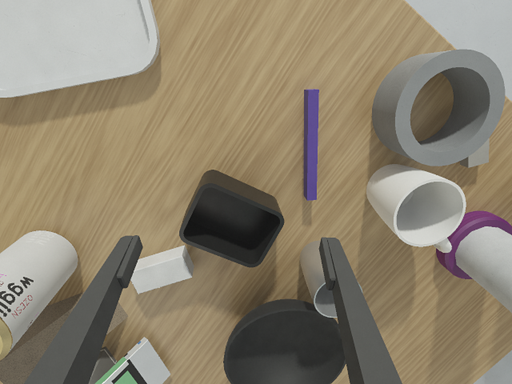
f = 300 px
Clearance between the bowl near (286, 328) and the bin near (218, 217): 2.3 inches
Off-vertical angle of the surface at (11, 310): 0°
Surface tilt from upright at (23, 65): 90°
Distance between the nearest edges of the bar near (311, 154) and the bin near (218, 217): 1.2 inches
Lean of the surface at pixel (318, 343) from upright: 48°
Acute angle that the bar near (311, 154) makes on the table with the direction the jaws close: 87°
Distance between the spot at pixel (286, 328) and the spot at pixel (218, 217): 7.5 inches
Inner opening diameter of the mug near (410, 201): 2.6 inches
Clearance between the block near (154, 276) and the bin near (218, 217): 1.1 inches
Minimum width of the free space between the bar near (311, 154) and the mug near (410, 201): 2.4 inches
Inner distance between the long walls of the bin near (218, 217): 2.5 inches
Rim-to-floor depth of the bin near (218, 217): 1.6 inches
